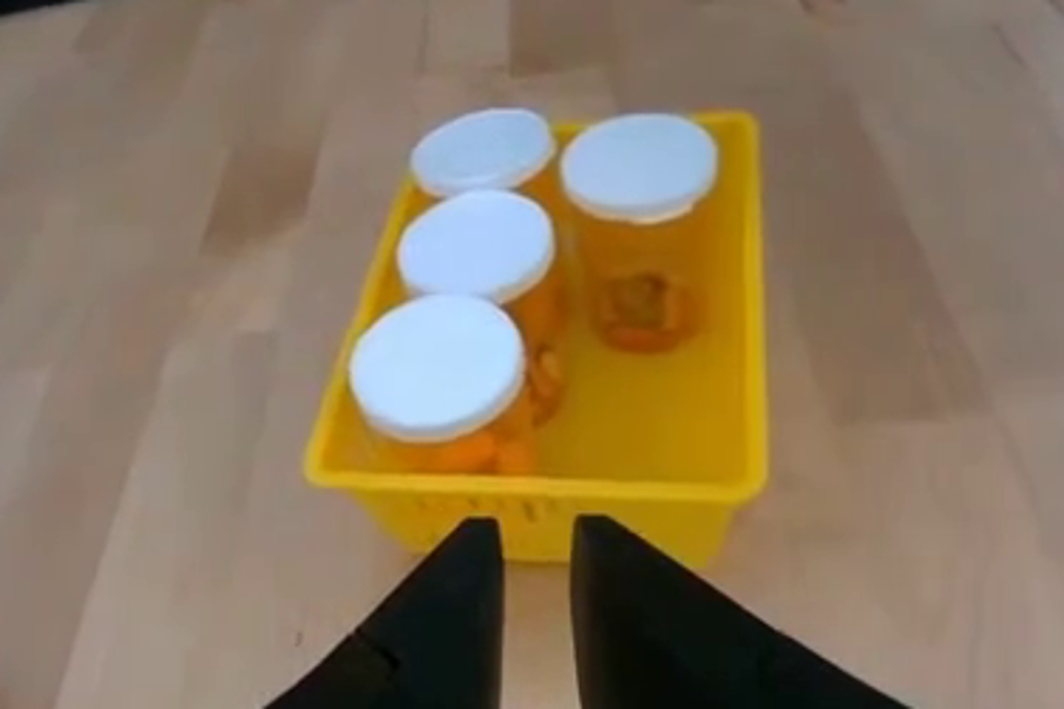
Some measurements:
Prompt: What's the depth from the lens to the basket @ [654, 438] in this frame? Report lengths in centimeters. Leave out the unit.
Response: 28

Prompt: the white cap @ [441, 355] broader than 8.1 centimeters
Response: No.

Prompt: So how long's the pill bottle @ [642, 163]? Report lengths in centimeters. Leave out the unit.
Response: 7

